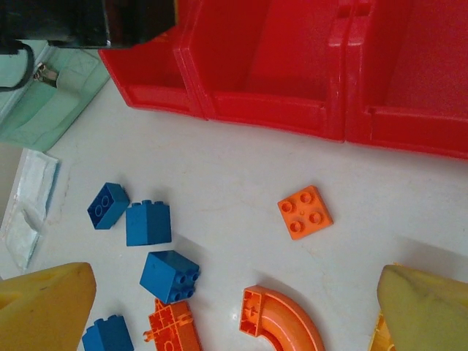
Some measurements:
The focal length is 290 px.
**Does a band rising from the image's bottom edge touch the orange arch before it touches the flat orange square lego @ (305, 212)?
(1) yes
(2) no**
(1) yes

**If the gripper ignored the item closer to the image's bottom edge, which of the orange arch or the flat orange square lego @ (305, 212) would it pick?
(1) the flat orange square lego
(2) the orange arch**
(1) the flat orange square lego

